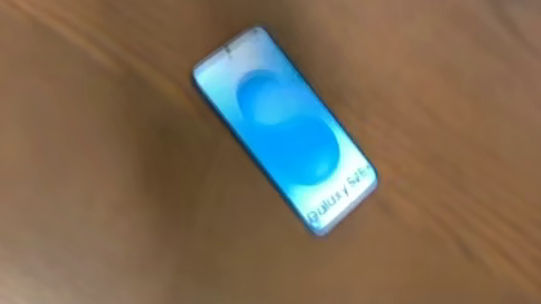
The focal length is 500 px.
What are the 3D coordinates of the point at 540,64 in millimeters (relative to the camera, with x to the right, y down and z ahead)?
(259, -84, 505)

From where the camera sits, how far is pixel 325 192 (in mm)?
391

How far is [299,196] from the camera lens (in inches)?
15.06

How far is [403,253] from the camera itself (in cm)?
41.1

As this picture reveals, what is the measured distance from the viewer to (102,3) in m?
0.373

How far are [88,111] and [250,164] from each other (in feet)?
0.410

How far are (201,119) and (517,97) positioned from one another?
11.92 inches

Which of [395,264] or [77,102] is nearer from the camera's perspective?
[77,102]

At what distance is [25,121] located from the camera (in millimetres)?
336

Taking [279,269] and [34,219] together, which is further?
[279,269]

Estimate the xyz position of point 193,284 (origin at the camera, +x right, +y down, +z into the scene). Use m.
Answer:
(-0.055, 0.094, 0.350)

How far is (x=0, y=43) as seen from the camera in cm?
34.2

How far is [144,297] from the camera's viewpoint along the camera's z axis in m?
0.337

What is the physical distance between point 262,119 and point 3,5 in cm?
20.5

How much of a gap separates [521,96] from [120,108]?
0.367m

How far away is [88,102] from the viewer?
35.3 cm

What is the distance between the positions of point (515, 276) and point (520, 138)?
127 mm

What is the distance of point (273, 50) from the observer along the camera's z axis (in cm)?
40.2

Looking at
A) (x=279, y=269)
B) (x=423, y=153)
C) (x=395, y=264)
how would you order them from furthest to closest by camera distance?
(x=423, y=153) → (x=395, y=264) → (x=279, y=269)

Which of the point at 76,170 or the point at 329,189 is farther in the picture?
the point at 329,189

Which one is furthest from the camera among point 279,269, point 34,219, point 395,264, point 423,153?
point 423,153

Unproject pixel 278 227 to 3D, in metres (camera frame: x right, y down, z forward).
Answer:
(0.005, 0.058, 0.380)

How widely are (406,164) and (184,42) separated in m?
0.208
